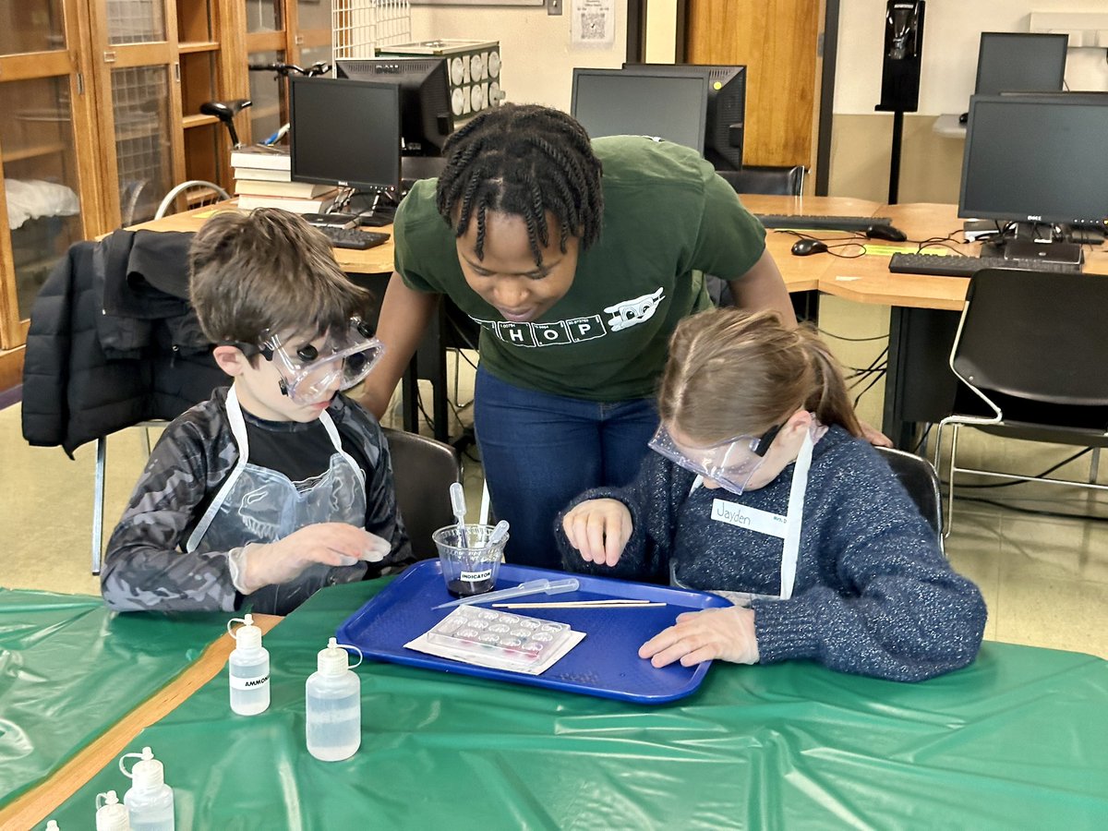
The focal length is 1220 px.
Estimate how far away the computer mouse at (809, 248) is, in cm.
329.7
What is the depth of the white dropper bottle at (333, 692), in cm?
112.2
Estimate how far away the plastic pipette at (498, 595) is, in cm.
145.7
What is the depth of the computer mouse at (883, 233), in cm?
349.4
